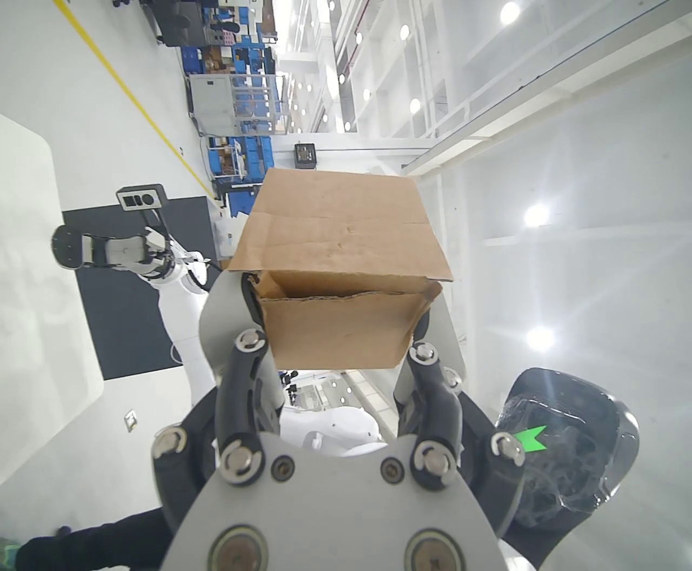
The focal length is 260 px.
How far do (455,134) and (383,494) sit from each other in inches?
278.11

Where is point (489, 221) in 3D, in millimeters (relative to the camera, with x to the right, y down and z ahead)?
(3615, -1607, 6037)

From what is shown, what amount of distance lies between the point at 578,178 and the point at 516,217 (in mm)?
1318

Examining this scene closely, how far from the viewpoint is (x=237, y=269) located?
9.5 centimetres

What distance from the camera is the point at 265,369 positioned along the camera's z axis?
0.278 ft

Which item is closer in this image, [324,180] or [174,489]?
[174,489]

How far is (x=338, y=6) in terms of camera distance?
599.3 centimetres

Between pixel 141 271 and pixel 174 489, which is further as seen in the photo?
pixel 141 271

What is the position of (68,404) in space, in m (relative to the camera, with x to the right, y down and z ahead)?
(-0.543, 0.234, 0.478)

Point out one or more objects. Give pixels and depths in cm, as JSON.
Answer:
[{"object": "carton", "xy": [335, 280], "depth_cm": 9.9}]

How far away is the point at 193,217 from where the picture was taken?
43.88 inches

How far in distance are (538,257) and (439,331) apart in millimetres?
6358

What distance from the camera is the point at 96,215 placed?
1.038m

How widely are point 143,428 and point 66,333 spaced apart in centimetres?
188.6

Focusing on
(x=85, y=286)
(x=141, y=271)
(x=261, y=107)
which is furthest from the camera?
(x=261, y=107)

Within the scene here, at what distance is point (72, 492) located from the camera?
110.2 cm

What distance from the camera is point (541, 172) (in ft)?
15.436

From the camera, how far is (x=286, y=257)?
0.325 ft
